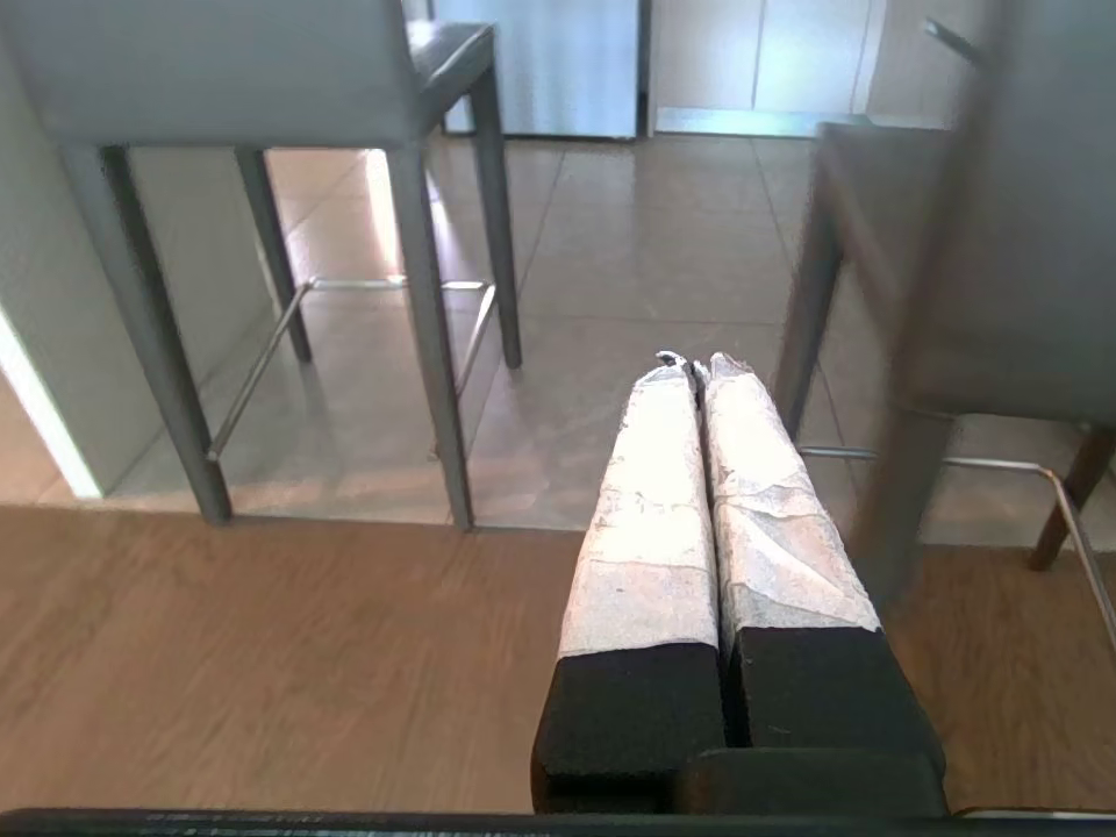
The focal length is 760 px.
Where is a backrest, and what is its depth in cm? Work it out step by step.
Location: (152, 71)
Edge pixels: (23, 73), (413, 73)
Apparent size = 413 - 23 = 390 px
True size ≈ 35.8 cm
Depth = focal length * true size / apparent size = 760 * 35.8 / 390 = 69.8 cm
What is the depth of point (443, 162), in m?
2.244
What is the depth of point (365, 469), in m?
1.142
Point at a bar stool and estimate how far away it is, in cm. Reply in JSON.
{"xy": [245, 73], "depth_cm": 68.3}
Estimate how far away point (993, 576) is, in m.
1.005
